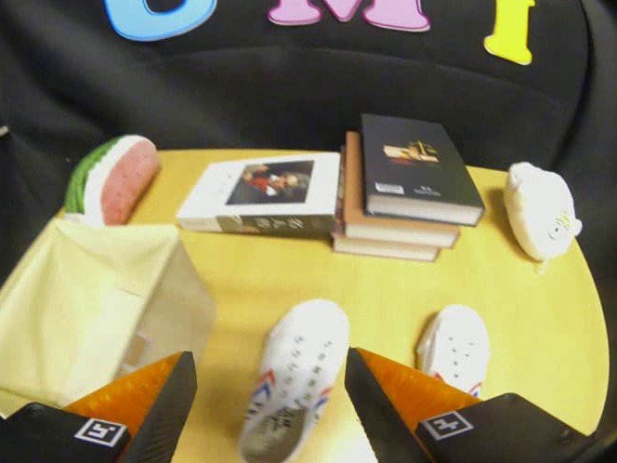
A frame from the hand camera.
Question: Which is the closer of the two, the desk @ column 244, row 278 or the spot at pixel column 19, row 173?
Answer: desk @ column 244, row 278

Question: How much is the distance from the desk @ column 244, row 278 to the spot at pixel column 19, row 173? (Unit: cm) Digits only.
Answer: 96.2

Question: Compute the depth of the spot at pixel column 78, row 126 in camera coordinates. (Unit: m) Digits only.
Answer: 0.693

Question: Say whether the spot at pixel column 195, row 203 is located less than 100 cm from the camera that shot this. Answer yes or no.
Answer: Yes

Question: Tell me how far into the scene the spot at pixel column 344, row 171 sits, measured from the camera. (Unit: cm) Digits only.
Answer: 51.1

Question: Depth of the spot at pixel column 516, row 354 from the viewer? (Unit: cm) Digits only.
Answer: 31.6

